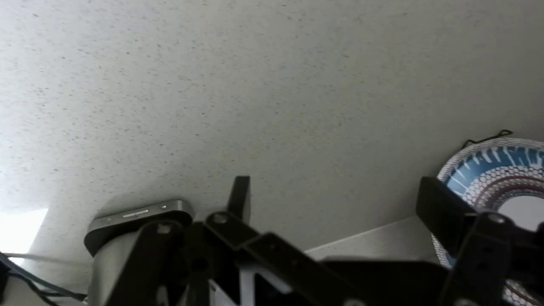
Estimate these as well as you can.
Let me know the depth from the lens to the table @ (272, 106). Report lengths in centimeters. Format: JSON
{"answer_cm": 50.2}
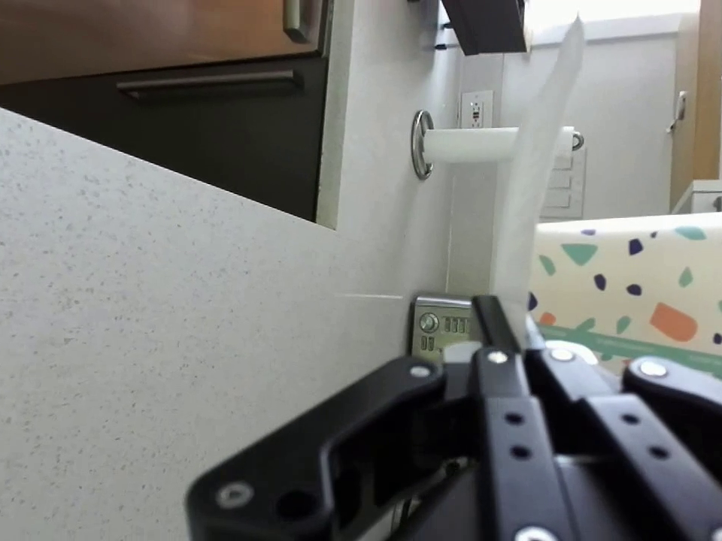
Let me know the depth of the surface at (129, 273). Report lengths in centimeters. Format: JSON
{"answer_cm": 44.3}
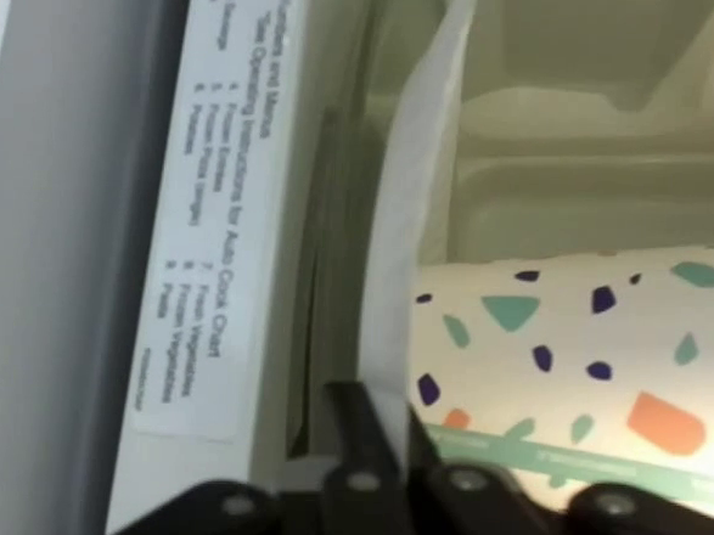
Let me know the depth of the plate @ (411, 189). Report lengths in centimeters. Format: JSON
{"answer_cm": 16.9}
